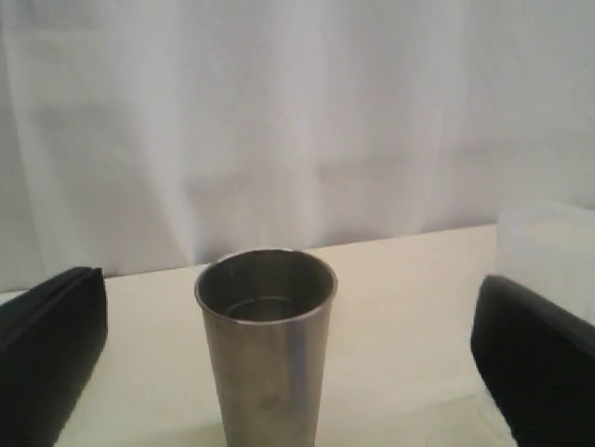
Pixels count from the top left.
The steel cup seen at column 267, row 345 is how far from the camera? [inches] 10.0 inches.
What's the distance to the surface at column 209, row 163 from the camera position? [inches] 22.2 inches.
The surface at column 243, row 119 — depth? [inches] 21.8 inches.
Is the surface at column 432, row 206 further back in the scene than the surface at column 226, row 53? Yes.
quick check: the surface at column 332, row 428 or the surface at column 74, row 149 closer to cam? The surface at column 332, row 428.
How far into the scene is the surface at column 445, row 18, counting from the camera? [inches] 22.7 inches.
